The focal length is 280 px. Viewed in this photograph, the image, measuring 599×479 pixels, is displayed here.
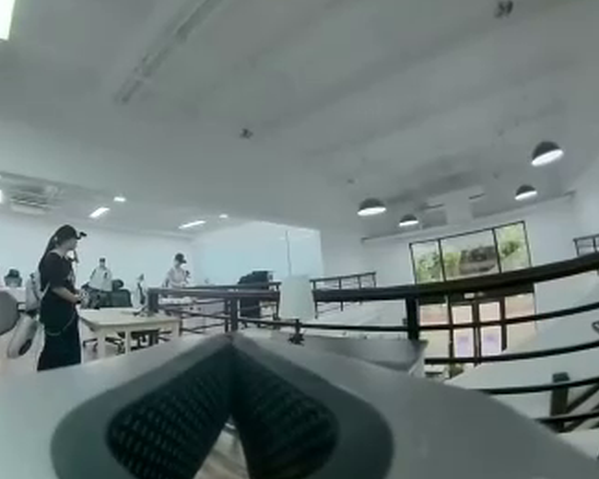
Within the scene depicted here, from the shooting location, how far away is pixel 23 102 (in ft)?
6.03

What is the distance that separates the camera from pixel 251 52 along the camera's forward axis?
2704mm

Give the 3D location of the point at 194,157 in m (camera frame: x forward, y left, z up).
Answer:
(3.818, 1.552, 1.219)

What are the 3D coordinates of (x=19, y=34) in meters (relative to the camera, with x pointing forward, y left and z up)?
(1.359, 2.677, 1.981)

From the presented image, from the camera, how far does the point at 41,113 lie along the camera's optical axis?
2.03 meters

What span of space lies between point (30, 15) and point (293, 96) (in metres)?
3.39

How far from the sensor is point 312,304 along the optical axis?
120.8cm

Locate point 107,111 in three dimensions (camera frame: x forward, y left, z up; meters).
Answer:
(2.711, 2.389, 1.596)

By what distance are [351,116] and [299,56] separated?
171.9 centimetres

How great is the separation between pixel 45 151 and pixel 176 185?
1.78 m

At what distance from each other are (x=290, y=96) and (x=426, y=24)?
1999 mm

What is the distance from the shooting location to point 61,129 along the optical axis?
2250 millimetres

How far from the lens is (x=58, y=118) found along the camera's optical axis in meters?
2.20

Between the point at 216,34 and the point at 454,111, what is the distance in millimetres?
4122

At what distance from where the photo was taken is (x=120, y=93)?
2.64 meters

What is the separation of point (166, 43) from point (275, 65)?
4.548 feet

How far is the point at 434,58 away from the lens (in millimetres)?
3176

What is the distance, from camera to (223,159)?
4.26m
